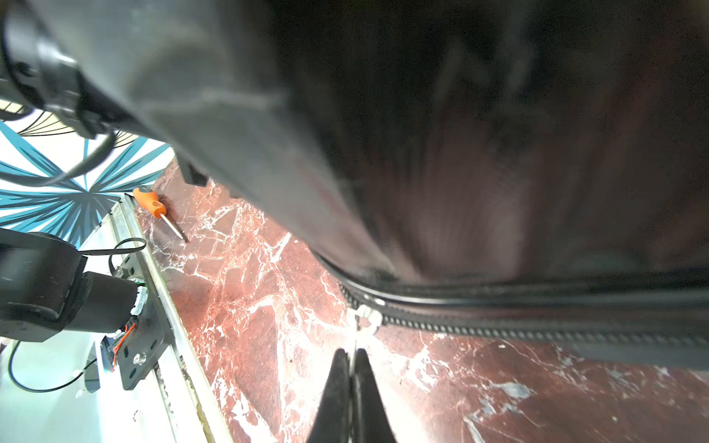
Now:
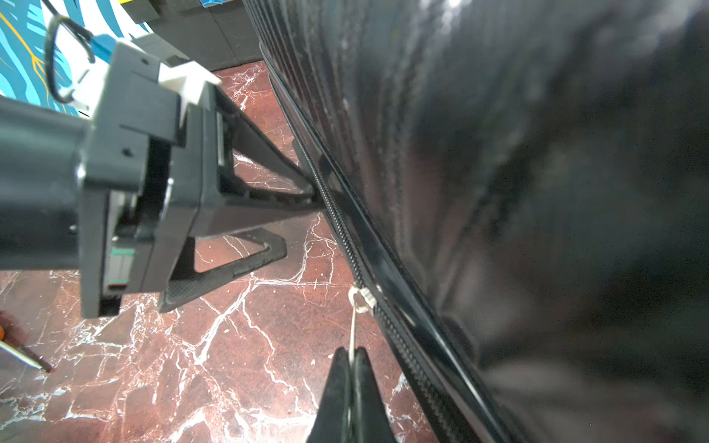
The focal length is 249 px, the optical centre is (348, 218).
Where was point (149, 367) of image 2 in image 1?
[241, 255]
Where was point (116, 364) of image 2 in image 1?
[222, 247]
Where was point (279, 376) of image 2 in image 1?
[331, 289]
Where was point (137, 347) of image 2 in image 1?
[235, 239]
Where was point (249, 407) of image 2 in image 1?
[304, 306]
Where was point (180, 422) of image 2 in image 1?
[256, 300]
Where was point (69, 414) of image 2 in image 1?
[195, 273]
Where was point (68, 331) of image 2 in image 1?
[198, 217]
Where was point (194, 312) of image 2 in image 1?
[274, 221]
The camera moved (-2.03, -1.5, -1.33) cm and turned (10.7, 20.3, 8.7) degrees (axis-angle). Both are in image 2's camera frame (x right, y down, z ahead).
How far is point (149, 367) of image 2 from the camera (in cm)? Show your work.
In image 1: (241, 255)
Lens distortion: small, but non-square pixels can throw off triangulation
Estimated depth ≈ 23.4 cm
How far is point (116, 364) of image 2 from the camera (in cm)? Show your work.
In image 1: (222, 247)
Lens distortion: small, but non-square pixels can throw off triangulation
Estimated depth ≈ 24.3 cm
